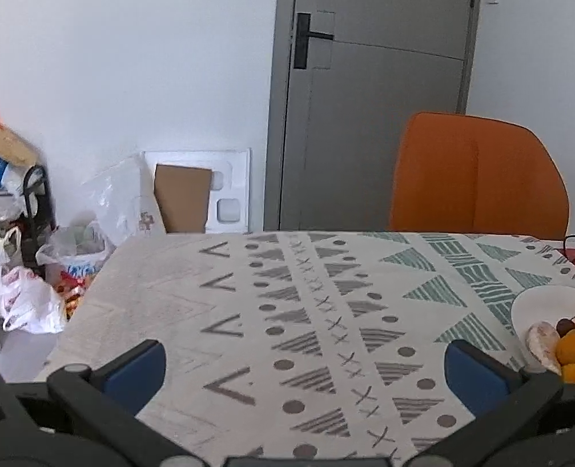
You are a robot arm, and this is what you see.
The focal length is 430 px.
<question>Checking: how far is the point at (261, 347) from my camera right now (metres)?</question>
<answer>0.39 m</answer>
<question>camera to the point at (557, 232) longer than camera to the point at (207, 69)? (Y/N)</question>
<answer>N</answer>
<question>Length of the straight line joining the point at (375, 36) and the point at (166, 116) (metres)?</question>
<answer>0.93 m</answer>
